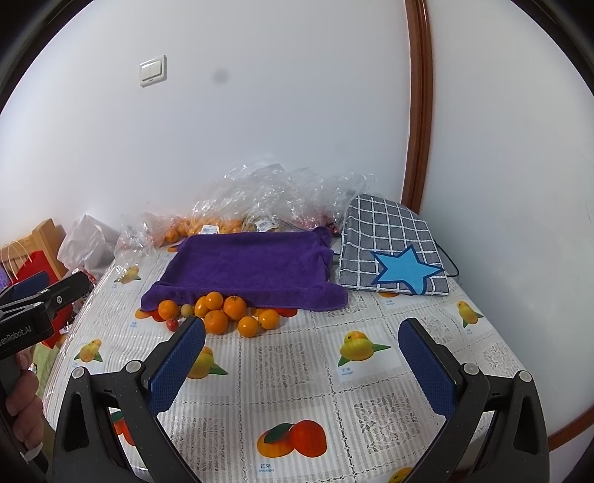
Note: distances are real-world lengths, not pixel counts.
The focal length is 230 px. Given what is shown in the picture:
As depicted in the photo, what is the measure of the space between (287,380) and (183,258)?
0.372 meters

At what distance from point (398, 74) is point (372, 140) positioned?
25.7 cm

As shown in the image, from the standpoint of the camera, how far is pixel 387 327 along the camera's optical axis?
1.163 feet

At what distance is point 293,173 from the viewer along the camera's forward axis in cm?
51.0

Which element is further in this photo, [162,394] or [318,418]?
[318,418]

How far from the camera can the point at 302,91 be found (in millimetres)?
532

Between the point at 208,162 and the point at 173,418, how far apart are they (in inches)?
24.94

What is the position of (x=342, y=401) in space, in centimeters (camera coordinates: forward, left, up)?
(25.0, -5.3, -19.6)

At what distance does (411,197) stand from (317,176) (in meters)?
0.391

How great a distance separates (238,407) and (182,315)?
200 millimetres

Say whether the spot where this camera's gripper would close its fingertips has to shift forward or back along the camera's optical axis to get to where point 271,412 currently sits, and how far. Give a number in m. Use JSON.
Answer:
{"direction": "forward", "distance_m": 0.109}

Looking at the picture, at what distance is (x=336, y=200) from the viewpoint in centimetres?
54.6

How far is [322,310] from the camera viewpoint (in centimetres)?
38.8

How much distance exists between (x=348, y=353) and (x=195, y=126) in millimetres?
672

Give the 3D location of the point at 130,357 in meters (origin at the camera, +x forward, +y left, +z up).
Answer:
(0.276, 0.289, -0.178)

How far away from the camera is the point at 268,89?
51.6 cm

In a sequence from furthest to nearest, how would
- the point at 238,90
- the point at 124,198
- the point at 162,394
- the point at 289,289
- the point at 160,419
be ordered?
the point at 124,198 → the point at 238,90 → the point at 289,289 → the point at 160,419 → the point at 162,394

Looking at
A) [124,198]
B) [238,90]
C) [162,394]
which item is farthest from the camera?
[124,198]

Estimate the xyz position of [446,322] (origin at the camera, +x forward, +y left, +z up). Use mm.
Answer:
(343, -265, -129)

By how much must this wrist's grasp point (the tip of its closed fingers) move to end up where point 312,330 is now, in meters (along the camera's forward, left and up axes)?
(0.229, -0.017, -0.091)

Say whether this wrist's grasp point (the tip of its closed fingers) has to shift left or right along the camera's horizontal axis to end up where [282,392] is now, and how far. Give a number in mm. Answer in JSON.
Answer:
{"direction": "left", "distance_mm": 27}

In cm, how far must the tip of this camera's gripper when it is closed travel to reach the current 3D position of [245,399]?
21.5

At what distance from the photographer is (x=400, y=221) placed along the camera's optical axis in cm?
56.8

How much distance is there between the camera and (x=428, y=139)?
0.581 meters

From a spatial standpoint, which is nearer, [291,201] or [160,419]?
[160,419]

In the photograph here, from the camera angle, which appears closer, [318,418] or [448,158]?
[318,418]

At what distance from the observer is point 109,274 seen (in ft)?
1.518
